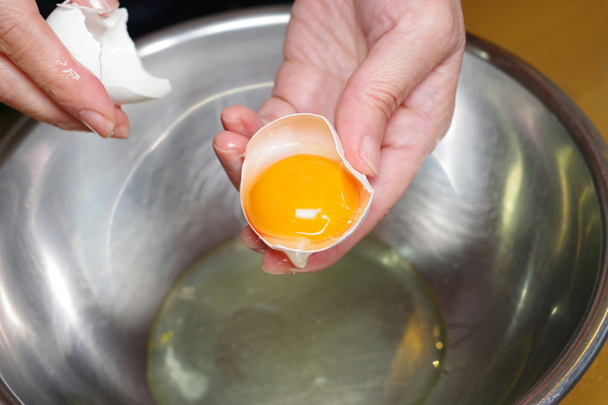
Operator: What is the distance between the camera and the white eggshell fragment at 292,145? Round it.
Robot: about 21 cm
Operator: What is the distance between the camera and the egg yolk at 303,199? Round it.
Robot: about 19 cm
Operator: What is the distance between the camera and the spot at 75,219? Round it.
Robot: about 25 cm
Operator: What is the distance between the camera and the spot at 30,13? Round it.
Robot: about 18 cm
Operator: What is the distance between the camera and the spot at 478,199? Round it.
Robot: about 26 cm
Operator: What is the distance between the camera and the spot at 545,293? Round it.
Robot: about 22 cm
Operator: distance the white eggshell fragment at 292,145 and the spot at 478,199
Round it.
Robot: about 9 cm
